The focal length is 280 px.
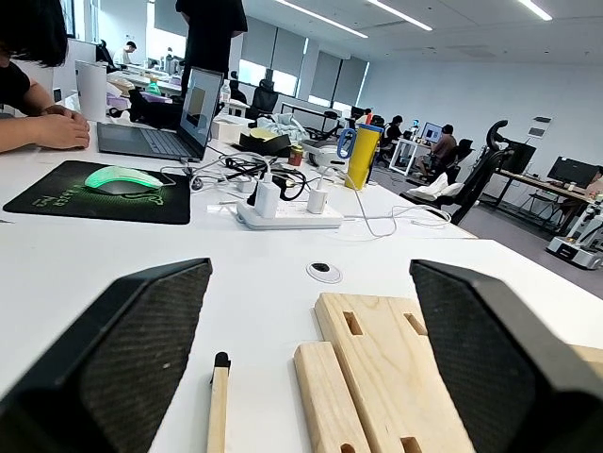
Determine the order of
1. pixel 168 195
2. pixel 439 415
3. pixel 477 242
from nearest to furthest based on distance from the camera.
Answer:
pixel 439 415, pixel 168 195, pixel 477 242

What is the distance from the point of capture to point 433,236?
738 mm

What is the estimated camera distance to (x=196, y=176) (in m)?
0.682

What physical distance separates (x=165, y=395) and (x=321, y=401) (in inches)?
7.14

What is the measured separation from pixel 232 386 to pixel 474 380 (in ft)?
0.729

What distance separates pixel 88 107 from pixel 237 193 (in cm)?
72.1

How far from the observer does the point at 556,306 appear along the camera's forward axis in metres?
0.533

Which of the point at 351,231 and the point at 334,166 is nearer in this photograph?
the point at 351,231

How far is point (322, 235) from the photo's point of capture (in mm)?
576

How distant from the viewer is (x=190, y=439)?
7.88 inches

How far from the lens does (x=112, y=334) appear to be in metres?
0.055

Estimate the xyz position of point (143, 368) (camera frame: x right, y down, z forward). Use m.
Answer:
(-0.036, 0.027, 0.063)

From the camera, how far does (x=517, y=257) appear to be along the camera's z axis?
73.6 cm

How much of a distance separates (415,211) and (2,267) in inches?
36.12

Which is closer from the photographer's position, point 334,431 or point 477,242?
point 334,431

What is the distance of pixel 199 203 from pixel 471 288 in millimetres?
583

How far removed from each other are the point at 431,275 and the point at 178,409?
22.0cm

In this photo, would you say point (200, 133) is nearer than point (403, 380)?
No

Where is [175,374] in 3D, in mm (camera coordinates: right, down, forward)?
(-35, 33, 76)

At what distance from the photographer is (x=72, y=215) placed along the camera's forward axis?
0.424 meters

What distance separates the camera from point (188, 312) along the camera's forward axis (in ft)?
0.271

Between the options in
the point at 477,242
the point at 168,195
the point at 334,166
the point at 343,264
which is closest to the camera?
the point at 343,264

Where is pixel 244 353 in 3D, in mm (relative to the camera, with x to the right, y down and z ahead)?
(-61, 101, 274)
